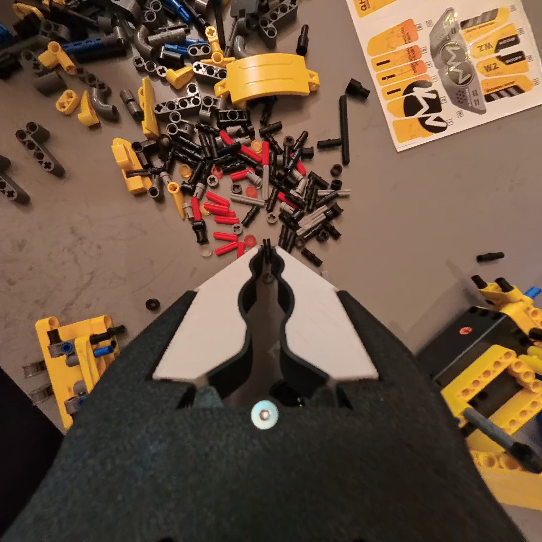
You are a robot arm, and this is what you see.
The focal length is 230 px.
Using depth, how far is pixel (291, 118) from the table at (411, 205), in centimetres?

Roughly 10.6 cm.

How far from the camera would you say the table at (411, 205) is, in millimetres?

Roughly 166 mm.

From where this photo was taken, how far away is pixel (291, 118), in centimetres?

Roughly 16.1 cm.

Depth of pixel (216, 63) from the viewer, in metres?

Roughly 0.150 m.

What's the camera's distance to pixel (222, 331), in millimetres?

Roughly 78 mm.

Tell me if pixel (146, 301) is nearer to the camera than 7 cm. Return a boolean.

False

